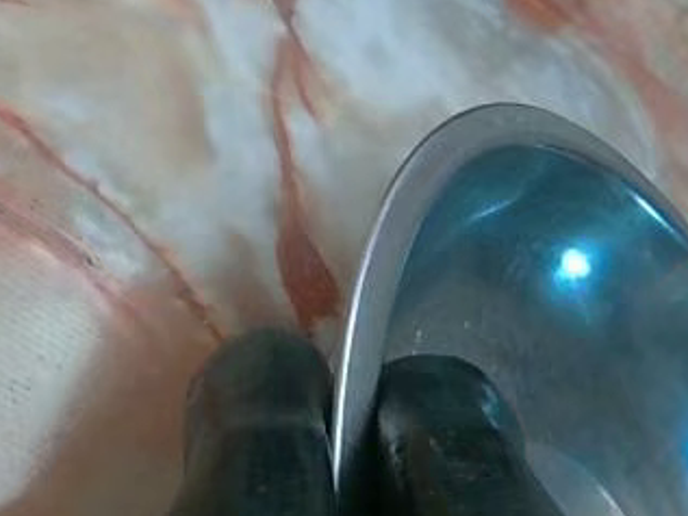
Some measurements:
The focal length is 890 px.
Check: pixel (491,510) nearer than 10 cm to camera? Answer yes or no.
yes

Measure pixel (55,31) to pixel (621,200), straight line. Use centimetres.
11.8 cm

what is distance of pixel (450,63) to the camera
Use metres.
0.263 m

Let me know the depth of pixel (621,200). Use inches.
7.5 in

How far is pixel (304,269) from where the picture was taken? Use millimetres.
176 mm

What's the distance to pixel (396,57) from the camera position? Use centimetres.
24.4 cm

